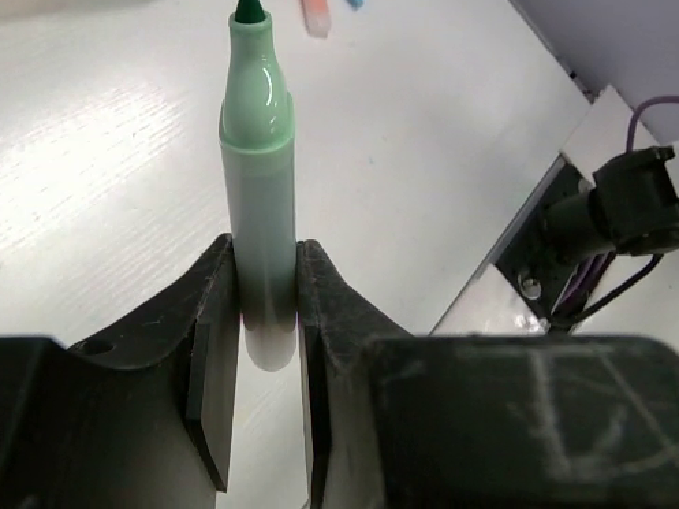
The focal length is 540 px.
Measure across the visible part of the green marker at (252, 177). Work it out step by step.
Actual size ≈ 1.3 cm
Opposite edges: (226, 178), (293, 177)
Apparent size = √((293 - 226)² + (178 - 177)²) = 67 px
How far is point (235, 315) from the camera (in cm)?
9.0
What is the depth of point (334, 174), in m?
0.46
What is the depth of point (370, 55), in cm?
53.3
